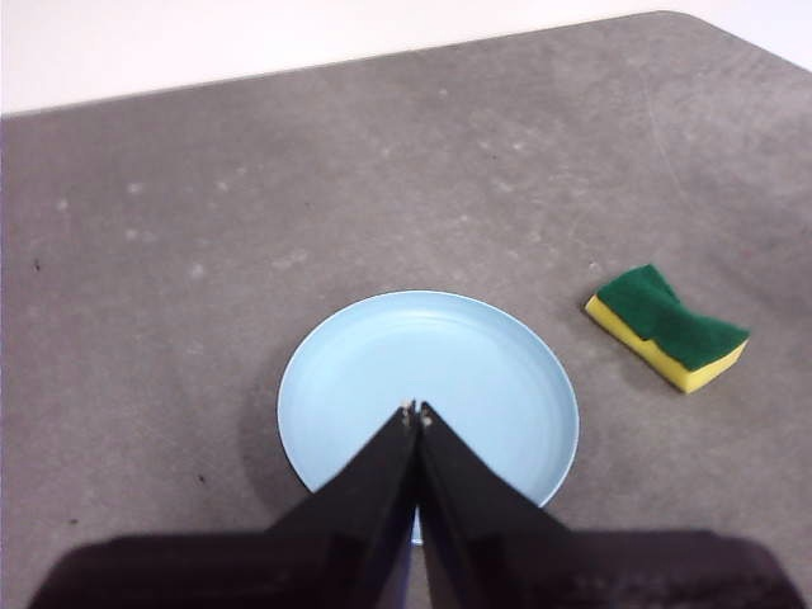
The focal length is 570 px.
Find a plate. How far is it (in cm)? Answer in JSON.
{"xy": [449, 352], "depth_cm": 44.4}
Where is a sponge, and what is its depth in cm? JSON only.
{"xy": [689, 348], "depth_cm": 42.8}
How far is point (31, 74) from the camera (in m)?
0.630
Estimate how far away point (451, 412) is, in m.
0.407
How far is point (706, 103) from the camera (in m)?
0.796
